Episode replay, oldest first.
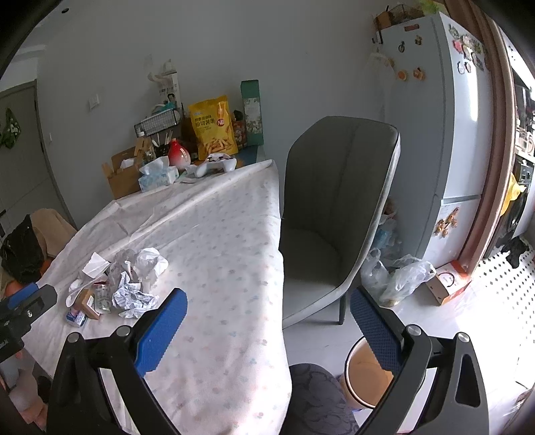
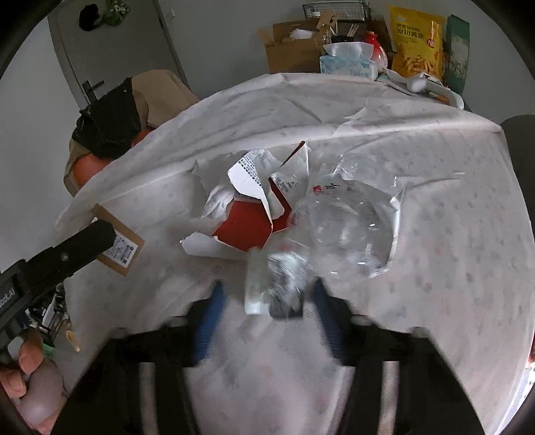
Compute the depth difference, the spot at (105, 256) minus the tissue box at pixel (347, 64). -24.0 cm
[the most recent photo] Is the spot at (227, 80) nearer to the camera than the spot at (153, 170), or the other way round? the spot at (153, 170)
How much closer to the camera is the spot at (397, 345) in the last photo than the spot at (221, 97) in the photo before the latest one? 67.4 cm
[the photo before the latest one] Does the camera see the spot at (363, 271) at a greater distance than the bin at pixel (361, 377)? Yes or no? yes
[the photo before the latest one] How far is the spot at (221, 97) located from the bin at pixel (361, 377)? 121.5 cm
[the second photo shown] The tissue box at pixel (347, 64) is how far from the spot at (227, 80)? 113.5 cm
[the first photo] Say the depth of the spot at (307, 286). 61.3 cm
